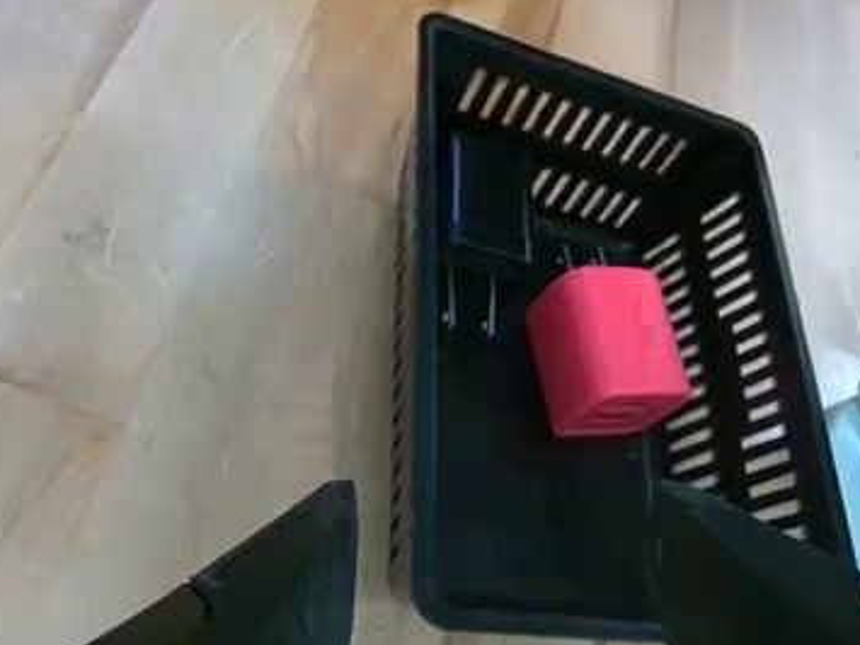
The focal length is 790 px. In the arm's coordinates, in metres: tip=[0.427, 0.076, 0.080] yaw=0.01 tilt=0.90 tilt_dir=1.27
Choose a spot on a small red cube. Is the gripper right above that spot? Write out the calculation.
Small red cube: at (602, 330)
Where the gripper would land: (428, 591)
Gap right in the image: about 0.056 m
Gap up in the image: about 0.079 m
Image right, in the arm's axes = (cos(yaw), sin(yaw)) = (cos(0.01), sin(0.01)) = (1.000, 0.010)
Image up, in the arm's axes = (-sin(yaw), cos(yaw)) = (-0.010, 1.000)
Move = gap right * image right + gap up * image up = 0.056 * (1.000, 0.010) + 0.079 * (-0.010, 1.000) = (0.055, 0.080) m
New position = tip + move = (0.427, 0.076) + (0.055, 0.080) = (0.482, 0.156) m
Length of the move = sqrt(0.055^2 + 0.080^2) = 0.097 m
Lined up (within 0.02 m)? 0.097 >= 0.02, so no
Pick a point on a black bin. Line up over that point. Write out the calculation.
Black bin: at (570, 173)
Where the gripper would land: (428, 591)
Gap right in the image: about 0.056 m
Gap up in the image: about 0.143 m
Image right, in the arm's axes = (cos(yaw), sin(yaw)) = (cos(0.01), sin(0.01)) = (1.000, 0.010)
Image up, in the arm's axes = (-sin(yaw), cos(yaw)) = (-0.010, 1.000)
Move = gap right * image right + gap up * image up = 0.056 * (1.000, 0.010) + 0.143 * (-0.010, 1.000) = (0.055, 0.144) m
New position = tip + move = (0.427, 0.076) + (0.055, 0.144) = (0.482, 0.220) m
Length of the move = sqrt(0.055^2 + 0.144^2) = 0.154 m
Lined up before the move (within 0.02 m)? 0.154 >= 0.02, so no
